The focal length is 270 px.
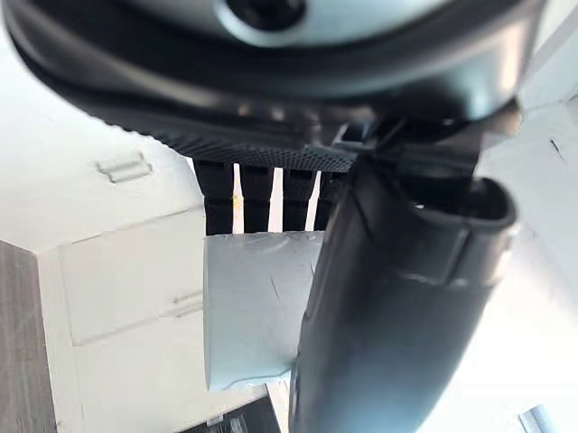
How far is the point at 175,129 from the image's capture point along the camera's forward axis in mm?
56

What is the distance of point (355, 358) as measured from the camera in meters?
0.064

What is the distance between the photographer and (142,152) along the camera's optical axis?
2.753 feet

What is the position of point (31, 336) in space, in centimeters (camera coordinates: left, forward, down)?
(94.0, 93.6, 38.2)

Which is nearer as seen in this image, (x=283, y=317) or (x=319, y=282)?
(x=319, y=282)

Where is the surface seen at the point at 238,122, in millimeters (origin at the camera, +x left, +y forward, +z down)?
(12, 53, -20)

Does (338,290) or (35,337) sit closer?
(338,290)

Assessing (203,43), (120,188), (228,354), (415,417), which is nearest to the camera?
(203,43)

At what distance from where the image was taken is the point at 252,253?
0.108m

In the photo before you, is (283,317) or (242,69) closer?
(242,69)

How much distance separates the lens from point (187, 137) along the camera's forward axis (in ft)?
0.204

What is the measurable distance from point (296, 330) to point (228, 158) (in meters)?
0.067

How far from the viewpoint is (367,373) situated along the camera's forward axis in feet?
0.213

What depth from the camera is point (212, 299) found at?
100 mm

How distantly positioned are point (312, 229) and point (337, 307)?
8.5 centimetres

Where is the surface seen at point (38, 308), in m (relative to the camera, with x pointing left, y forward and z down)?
(0.973, 1.001, 0.306)

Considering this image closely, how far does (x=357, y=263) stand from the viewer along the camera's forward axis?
0.058 m

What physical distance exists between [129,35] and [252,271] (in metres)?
0.079

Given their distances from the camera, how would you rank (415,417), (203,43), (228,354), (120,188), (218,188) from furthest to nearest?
(120,188) → (218,188) → (228,354) → (415,417) → (203,43)

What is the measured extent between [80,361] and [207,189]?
1.308 m

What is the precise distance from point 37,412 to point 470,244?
1348mm

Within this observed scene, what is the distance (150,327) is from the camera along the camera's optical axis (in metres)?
1.065

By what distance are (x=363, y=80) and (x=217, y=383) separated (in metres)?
0.102
